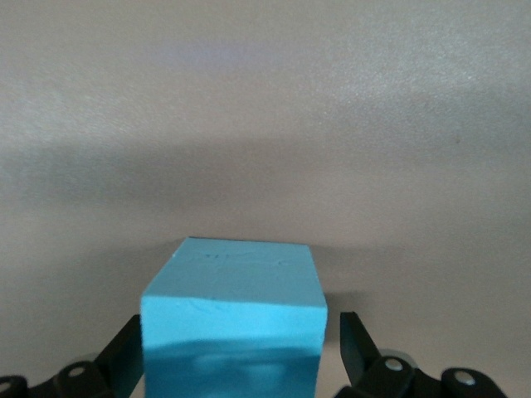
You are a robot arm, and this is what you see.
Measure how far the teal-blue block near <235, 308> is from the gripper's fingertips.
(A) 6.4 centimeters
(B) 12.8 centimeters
A
